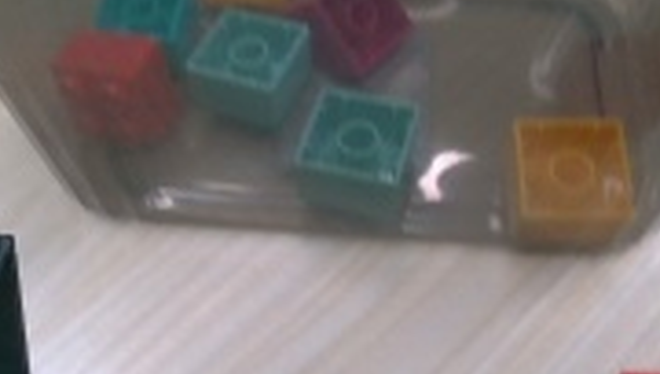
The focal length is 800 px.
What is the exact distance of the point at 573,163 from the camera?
211mm

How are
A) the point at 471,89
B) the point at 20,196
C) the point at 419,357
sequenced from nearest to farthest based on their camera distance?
the point at 471,89 → the point at 419,357 → the point at 20,196

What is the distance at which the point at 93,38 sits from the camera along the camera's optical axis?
183 mm

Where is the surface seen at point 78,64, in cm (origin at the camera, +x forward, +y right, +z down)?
(19.1, -6.1, -2.9)

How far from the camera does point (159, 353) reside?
233 mm

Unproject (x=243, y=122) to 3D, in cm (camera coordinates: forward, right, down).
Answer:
(20.7, -2.3, -1.6)

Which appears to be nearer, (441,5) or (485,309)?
(441,5)

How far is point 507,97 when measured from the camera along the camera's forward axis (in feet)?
0.62

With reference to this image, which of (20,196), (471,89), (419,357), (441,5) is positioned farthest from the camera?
(20,196)

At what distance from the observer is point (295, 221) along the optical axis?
0.825 ft

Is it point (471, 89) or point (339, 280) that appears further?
point (339, 280)

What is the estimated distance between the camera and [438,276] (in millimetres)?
248

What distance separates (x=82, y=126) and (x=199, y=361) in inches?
2.97

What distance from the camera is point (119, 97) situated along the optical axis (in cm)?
20.1

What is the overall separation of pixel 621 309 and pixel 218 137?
0.13 meters

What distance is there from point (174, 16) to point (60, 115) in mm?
56

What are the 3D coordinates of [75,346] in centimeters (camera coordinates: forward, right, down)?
(23.5, -7.7, 4.8)

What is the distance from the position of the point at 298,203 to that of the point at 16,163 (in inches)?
4.28

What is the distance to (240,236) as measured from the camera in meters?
0.26

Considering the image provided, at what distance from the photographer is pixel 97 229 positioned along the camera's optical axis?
26.1 cm

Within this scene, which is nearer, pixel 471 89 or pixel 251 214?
pixel 471 89

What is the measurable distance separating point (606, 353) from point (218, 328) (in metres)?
0.11

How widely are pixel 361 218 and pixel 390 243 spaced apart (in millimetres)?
16
